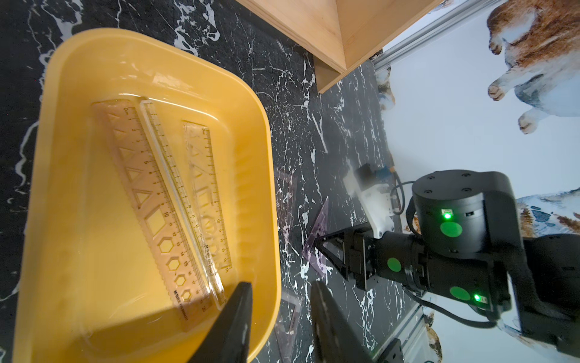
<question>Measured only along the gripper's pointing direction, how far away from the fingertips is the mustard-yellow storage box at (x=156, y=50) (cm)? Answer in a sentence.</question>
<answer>To be level with the mustard-yellow storage box at (x=156, y=50), the gripper must still advance 12.5cm.</answer>
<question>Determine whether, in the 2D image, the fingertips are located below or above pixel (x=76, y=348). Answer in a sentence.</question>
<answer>In the 2D image, the fingertips are above pixel (x=76, y=348).</answer>
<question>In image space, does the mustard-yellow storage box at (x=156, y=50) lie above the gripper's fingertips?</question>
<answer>Yes.</answer>
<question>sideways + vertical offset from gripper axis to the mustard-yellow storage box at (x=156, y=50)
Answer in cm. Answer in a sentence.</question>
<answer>It's 10.1cm to the left and 10.0cm up in the gripper's frame.</answer>
